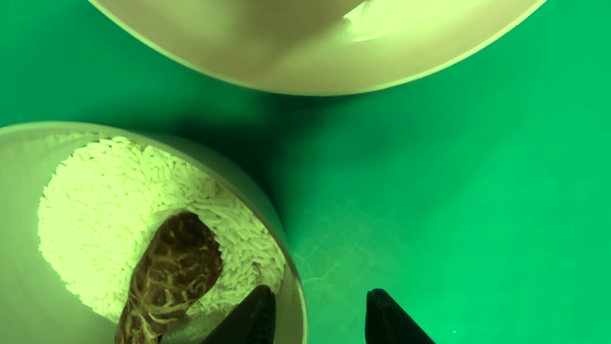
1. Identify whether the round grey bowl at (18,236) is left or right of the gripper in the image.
left
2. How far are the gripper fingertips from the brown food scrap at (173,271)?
about 5.3 centimetres
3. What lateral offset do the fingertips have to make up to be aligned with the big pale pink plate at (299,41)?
left: 0.6 centimetres
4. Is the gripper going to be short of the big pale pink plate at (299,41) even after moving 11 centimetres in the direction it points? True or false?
false
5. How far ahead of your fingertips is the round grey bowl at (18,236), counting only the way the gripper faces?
about 2.8 centimetres
